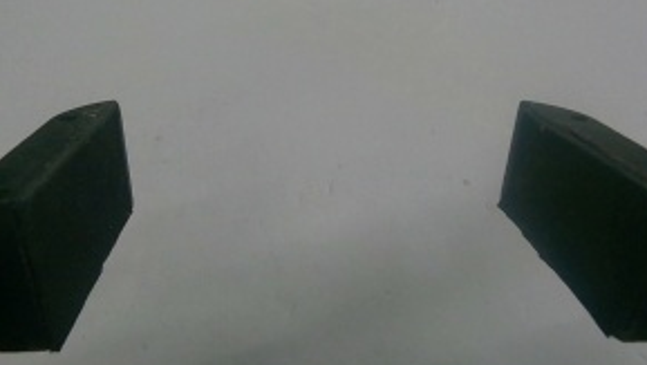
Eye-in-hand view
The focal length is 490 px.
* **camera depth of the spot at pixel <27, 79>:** 19 centimeters
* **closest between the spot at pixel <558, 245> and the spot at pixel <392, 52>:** The spot at pixel <558, 245>
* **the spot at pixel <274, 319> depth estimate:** 13 centimeters
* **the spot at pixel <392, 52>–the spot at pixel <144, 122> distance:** 10 centimeters
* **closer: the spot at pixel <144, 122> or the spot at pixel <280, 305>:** The spot at pixel <280, 305>
